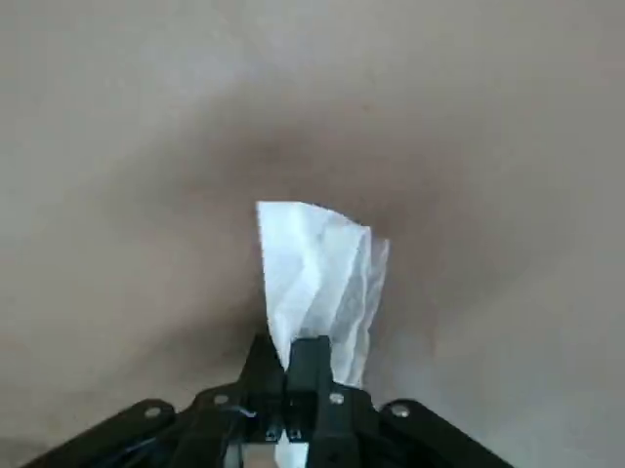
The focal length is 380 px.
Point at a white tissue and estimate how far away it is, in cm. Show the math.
Position in the image: (324, 260)
Edges: (264, 280), (377, 305)
Span in pixels = sqrt((377 - 264)^2 + (305 - 280)^2) = 116 px
True span ≈ 5.0 cm
Depth = focal length * true span / span in pixels = 380 * 5.0 / 116 = 16.4 cm
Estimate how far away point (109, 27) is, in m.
0.126
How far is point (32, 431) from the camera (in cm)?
18.3
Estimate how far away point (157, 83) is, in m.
0.132
